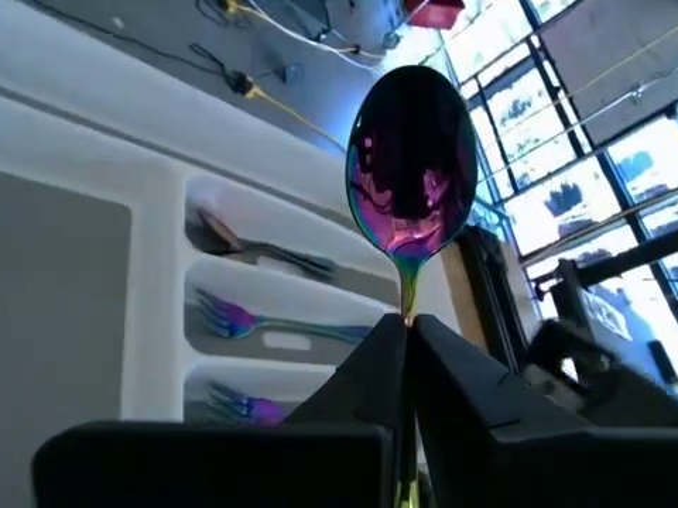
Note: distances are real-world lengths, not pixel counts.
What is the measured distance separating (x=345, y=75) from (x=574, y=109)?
1.55 metres

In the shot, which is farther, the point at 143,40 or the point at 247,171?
the point at 143,40

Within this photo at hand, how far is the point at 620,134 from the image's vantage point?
9.440ft

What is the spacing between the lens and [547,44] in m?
3.09

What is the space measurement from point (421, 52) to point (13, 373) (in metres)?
3.64

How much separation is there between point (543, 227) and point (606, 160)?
1.935 feet

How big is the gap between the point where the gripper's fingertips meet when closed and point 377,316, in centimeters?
29.7

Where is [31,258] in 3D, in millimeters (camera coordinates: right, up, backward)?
(-159, -3, -241)

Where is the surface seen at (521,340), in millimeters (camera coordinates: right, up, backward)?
(229, -109, -562)

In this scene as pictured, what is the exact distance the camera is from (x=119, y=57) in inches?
11.30

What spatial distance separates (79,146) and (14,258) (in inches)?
2.82

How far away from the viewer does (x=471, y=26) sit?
347.2 centimetres

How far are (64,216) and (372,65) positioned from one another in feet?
10.35

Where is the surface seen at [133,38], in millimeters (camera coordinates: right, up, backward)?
(-763, 801, -1722)

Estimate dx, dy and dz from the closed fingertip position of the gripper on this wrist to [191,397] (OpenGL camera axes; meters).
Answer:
(-0.094, -0.058, -0.140)

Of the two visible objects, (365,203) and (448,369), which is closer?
(448,369)

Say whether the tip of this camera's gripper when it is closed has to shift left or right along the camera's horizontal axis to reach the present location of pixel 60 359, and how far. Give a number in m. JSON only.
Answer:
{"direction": "left", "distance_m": 0.152}

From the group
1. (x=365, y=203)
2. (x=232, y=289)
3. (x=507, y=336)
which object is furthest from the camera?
(x=507, y=336)

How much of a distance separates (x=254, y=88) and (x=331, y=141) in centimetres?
47.8

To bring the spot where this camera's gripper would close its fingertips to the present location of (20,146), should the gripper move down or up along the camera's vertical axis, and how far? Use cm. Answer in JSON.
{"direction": "up", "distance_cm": 7.8}

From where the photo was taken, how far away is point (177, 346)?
23.2cm

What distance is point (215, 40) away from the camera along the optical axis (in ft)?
6.78

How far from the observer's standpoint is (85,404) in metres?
0.23

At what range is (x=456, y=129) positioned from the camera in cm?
10.7

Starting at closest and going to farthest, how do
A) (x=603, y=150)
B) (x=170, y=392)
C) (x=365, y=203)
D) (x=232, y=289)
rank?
(x=365, y=203)
(x=170, y=392)
(x=232, y=289)
(x=603, y=150)

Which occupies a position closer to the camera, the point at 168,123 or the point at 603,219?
the point at 168,123

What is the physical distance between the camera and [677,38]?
100.82 inches
